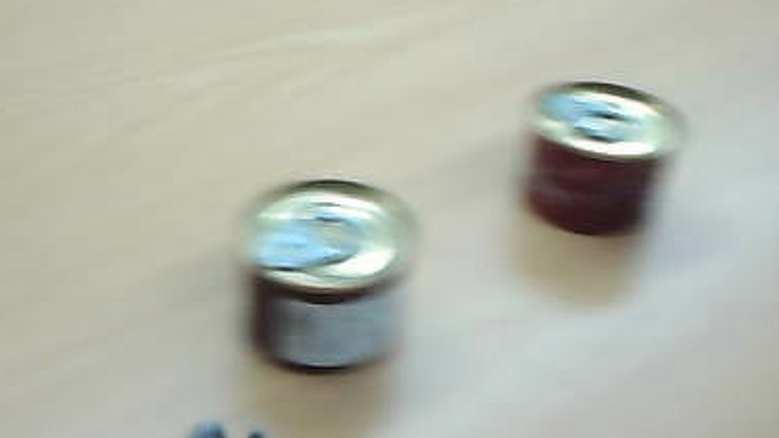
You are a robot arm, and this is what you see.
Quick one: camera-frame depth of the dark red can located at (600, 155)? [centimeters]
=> 35.2 cm.
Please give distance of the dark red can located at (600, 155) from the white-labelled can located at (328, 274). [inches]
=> 4.8 in.
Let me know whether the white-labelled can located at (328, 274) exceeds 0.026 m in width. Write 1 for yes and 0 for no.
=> 1
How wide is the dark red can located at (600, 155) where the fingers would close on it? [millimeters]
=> 47 mm.
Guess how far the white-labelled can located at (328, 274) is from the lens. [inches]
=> 11.4 in.
